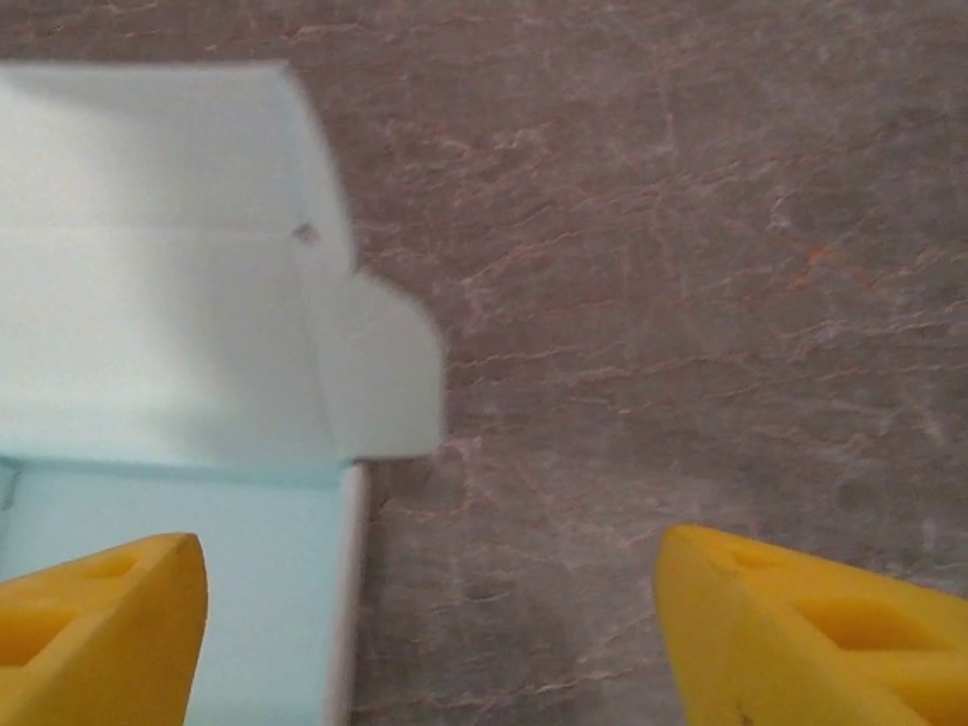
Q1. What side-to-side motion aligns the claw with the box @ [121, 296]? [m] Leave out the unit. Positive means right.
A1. -0.081

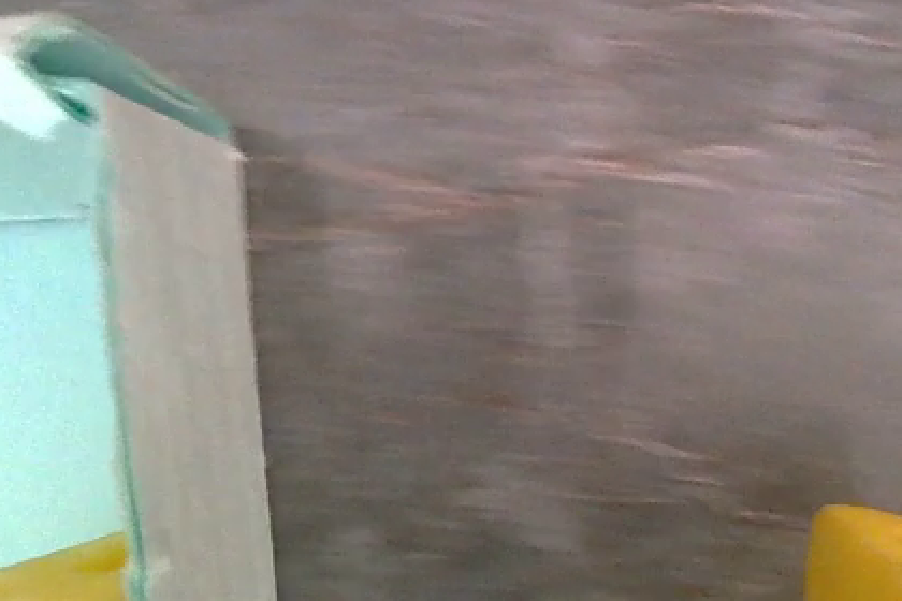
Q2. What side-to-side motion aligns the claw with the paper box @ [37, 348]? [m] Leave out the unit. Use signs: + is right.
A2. -0.061

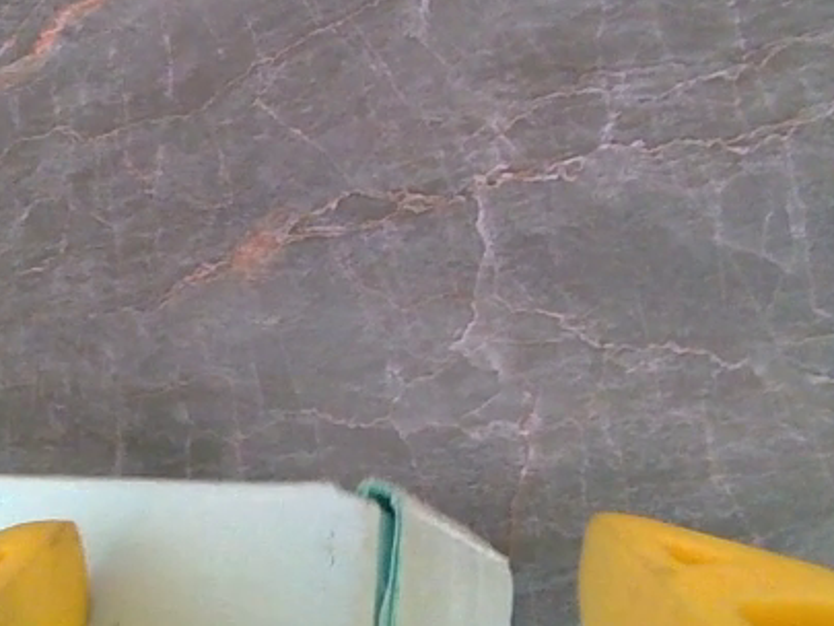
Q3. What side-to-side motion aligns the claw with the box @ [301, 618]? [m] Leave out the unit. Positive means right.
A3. -0.003

